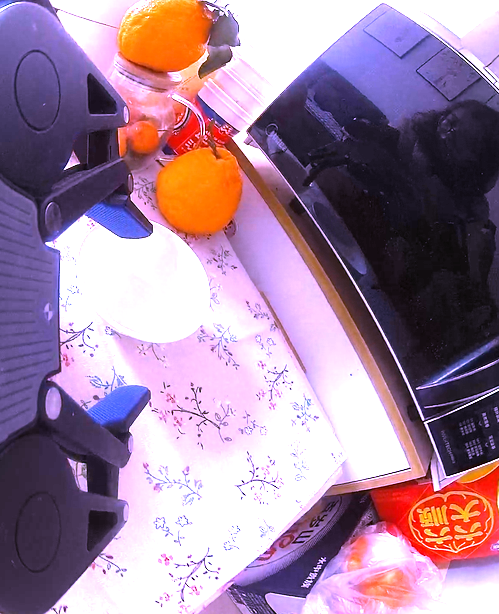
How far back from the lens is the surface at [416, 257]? 254 millimetres
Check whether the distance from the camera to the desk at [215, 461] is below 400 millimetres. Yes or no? Yes
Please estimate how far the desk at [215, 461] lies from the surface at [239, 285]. 199 millimetres
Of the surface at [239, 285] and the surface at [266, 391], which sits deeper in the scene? The surface at [239, 285]
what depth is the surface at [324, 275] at 355 millimetres
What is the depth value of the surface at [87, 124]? 59 millimetres
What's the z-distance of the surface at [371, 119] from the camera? 243 millimetres
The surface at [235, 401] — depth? 281 millimetres
